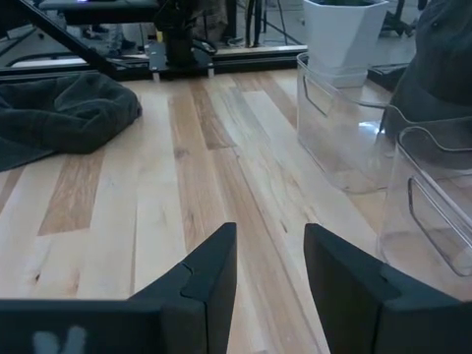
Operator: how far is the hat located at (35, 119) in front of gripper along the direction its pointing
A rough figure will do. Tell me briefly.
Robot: 0.28m forward.
